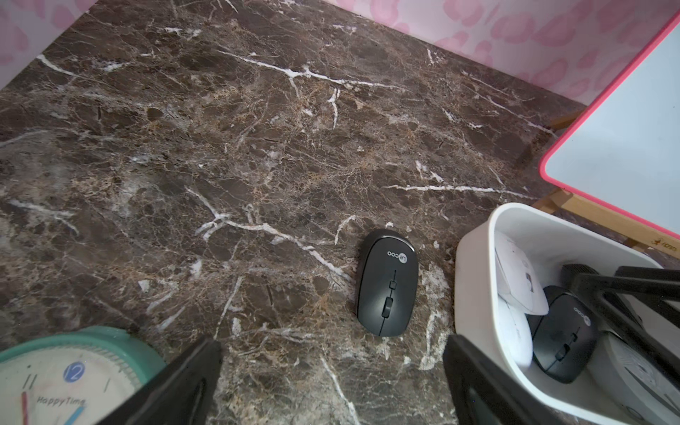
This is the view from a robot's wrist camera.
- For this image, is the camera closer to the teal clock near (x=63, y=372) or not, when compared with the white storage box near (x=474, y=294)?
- yes
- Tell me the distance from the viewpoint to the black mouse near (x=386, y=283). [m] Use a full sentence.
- The distance between the lens and the black mouse near (x=386, y=283) is 0.219 m.
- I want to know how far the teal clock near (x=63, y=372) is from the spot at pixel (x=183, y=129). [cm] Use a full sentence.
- The vector from the teal clock near (x=63, y=372) to the spot at pixel (x=183, y=129) has a length of 21.3 cm.
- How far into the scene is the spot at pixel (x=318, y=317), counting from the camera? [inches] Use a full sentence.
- Measured from the camera, the spot at pixel (x=318, y=317) is 8.7 in away.
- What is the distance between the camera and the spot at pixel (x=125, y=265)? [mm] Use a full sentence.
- The depth of the spot at pixel (x=125, y=265) is 201 mm.
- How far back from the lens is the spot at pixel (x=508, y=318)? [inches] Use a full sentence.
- The distance between the lens and the spot at pixel (x=508, y=318) is 8.9 in.
